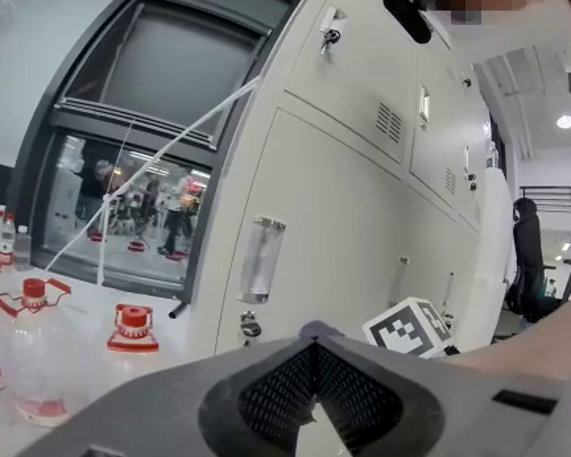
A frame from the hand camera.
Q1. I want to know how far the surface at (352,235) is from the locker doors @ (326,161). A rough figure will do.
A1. 5 inches

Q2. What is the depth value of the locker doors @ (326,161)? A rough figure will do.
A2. 11 inches

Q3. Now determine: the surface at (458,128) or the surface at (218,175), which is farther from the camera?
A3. The surface at (218,175)

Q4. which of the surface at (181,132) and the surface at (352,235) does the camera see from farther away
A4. The surface at (181,132)

